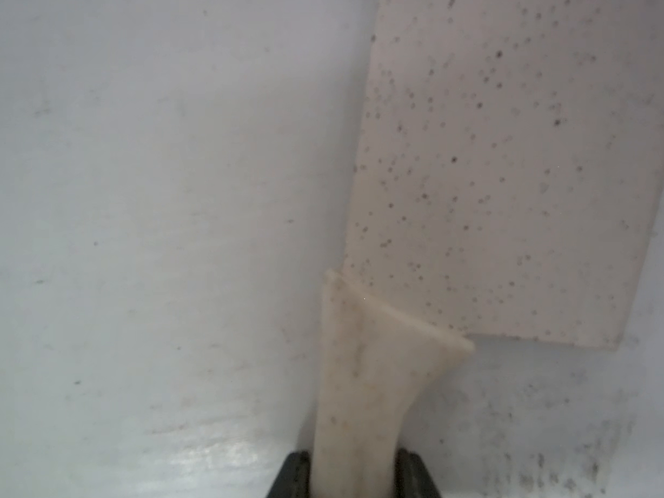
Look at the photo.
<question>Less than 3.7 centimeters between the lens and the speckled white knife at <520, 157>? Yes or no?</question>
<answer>No</answer>
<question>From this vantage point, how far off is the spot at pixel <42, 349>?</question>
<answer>8.8 centimeters</answer>
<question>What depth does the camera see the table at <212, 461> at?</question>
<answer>9.1 centimeters</answer>
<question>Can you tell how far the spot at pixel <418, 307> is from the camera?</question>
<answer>8.0 centimeters</answer>
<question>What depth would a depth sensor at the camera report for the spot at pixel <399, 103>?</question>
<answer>7.8 centimeters</answer>
